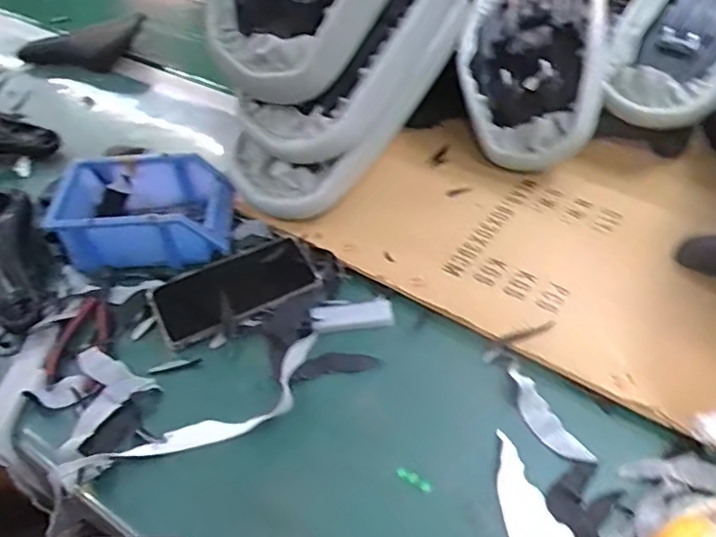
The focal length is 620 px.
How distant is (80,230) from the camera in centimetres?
65.4

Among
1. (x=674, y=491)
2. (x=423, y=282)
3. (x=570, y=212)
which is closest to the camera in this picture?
(x=674, y=491)

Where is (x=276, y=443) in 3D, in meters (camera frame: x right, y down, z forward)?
(-0.071, 0.154, 0.548)

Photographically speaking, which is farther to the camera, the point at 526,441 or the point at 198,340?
the point at 198,340

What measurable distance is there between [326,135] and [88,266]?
0.992 feet

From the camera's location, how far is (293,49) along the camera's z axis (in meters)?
0.58

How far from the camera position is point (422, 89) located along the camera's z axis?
2.486 feet

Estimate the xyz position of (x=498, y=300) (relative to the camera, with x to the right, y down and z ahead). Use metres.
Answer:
(0.142, 0.032, 0.631)

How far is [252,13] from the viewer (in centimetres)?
60.6

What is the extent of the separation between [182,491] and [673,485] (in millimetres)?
398

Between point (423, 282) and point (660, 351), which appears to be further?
point (423, 282)

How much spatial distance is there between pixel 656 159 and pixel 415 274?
37.0cm

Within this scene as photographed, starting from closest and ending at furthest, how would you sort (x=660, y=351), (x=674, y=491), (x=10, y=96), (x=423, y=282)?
(x=674, y=491)
(x=660, y=351)
(x=423, y=282)
(x=10, y=96)

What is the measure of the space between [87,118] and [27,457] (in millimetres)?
530

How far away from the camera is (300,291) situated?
2.133 ft

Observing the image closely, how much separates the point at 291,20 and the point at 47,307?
0.38 metres

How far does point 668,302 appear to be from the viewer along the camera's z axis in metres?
0.61

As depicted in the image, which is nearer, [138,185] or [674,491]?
[674,491]

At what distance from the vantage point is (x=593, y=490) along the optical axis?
50.1cm

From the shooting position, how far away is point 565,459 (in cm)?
52.1

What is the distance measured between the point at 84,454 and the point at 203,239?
0.798 ft

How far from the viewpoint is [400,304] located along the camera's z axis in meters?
0.65

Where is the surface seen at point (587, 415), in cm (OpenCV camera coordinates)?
(20.2, 12.9, 54.8)
